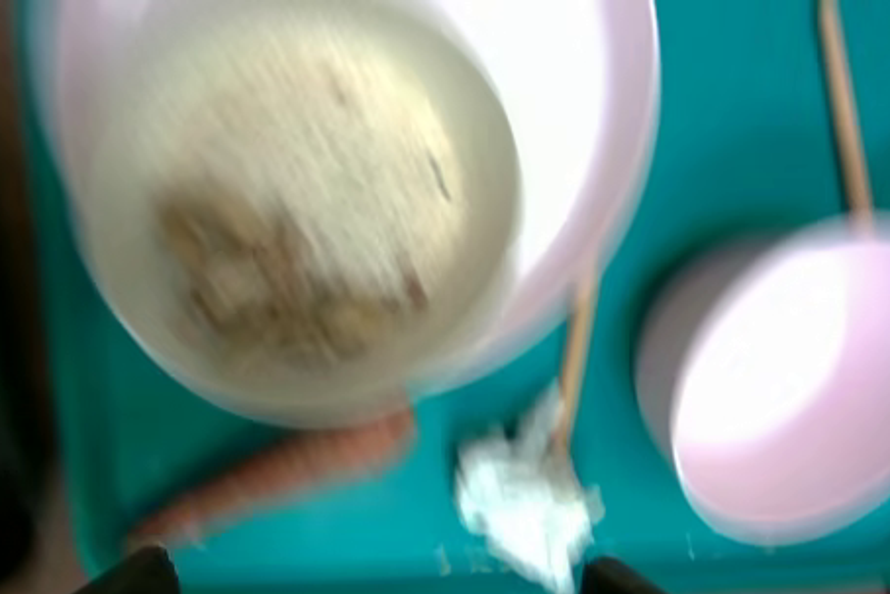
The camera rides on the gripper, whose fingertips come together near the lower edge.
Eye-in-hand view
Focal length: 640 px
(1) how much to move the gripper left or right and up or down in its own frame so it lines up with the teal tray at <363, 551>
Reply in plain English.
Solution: The sideways and vertical offset from the gripper's axis to the teal tray at <363, 551> is 0.3 in to the left and 5.0 in down.
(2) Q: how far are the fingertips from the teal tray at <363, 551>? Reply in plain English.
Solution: Measured at the fingertips, my distance to the teal tray at <363, 551> is 7.4 in.
